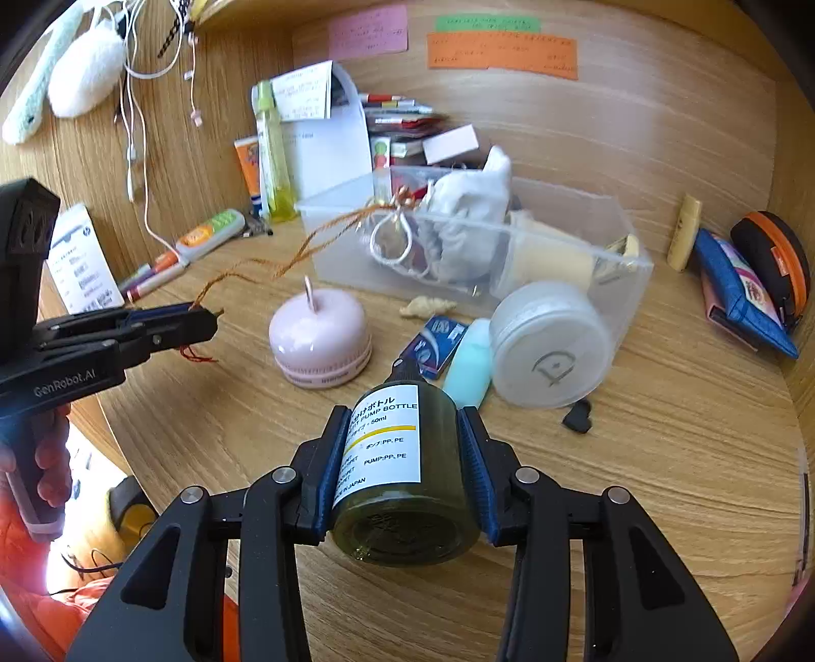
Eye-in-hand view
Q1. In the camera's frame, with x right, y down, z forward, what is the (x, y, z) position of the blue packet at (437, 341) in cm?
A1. [2.2, 0.2, 19.8]

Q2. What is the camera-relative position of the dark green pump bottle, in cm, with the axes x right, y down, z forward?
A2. [0.0, 4.2, 7.0]

